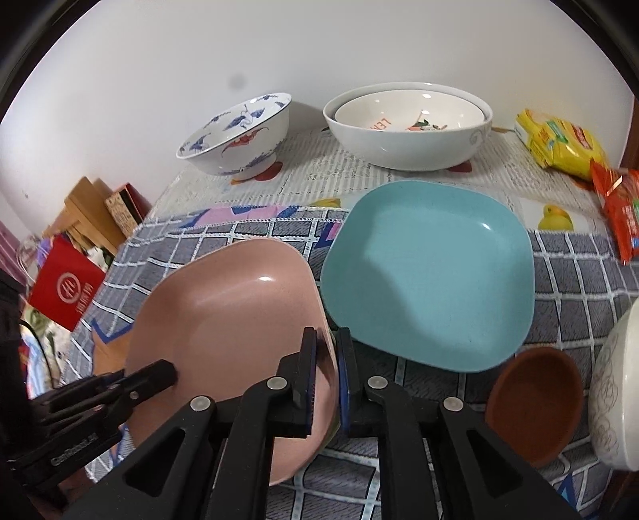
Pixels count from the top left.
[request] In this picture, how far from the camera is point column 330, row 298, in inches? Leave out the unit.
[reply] 6.1
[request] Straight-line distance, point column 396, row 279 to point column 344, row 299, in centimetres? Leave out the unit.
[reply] 4.2
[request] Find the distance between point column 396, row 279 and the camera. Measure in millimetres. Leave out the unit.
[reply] 173
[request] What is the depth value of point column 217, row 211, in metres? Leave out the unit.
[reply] 0.272
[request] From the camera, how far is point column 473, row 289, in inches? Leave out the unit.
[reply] 6.0
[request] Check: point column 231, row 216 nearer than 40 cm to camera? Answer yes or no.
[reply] yes
